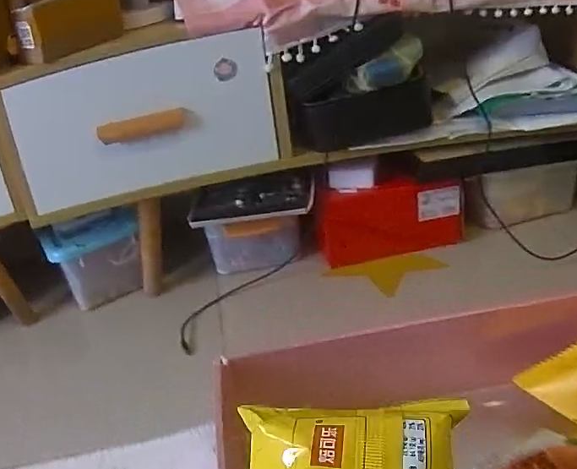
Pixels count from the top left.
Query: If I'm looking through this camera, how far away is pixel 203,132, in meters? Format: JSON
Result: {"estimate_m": 0.879}
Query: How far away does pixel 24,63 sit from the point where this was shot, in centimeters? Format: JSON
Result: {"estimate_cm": 82.6}
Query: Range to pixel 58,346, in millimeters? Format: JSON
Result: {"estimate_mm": 940}
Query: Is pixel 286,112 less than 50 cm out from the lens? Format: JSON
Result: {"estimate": false}
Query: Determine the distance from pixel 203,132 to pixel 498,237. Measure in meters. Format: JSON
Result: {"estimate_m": 0.513}
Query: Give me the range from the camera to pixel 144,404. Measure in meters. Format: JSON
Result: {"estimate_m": 0.798}
